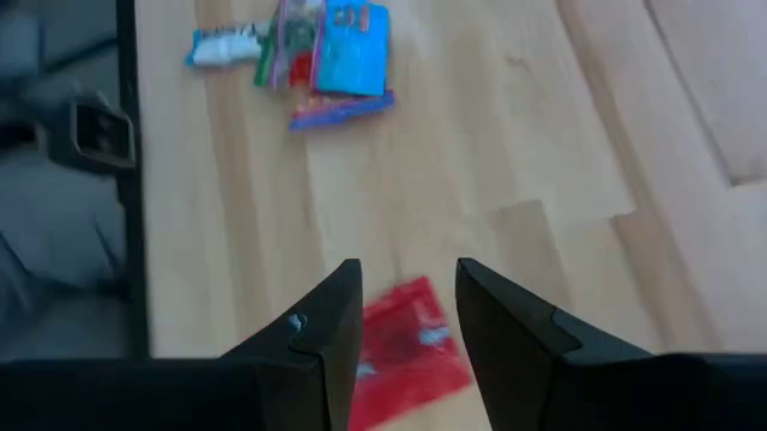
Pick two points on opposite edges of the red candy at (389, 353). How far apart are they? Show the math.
Real span ≈ 6.1 cm
Opposite edges: (368, 305), (413, 408)
Span in the image = sqrt((413 - 368)^2 + (408 - 305)^2) = 112 px
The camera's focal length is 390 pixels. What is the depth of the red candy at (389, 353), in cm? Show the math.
Depth = focal length * real span / span in the image = 390 * 6.1 / 112 = 21.2 cm
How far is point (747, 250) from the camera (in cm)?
18.7
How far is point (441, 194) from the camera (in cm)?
23.4
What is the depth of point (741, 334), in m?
0.18
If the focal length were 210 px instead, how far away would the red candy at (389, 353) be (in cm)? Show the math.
Depth = focal length * real span / span in the image = 210 * 6.1 / 112 = 11.4 cm
